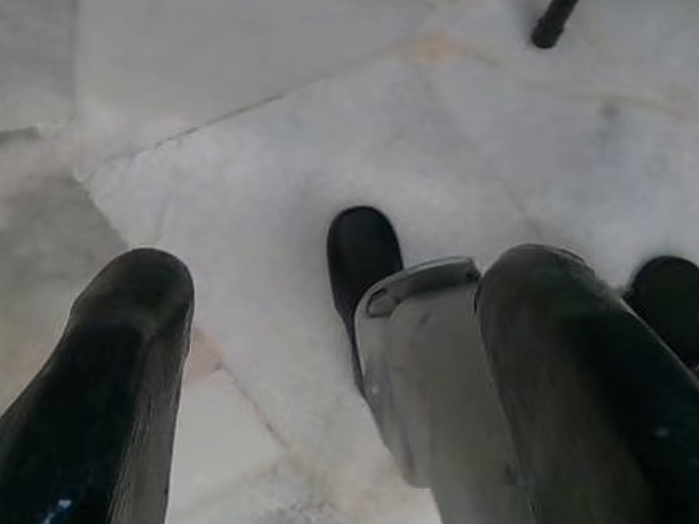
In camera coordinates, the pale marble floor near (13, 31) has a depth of 57.6 cm.
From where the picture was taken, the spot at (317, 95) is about 60.5 cm away.
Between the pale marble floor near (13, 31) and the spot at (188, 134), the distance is 18.8 cm.
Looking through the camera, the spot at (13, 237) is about 59.9 cm away.
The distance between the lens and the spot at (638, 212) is 63.9 cm.
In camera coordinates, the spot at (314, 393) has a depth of 63.0 cm.
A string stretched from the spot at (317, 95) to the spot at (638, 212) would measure 32.1 cm.
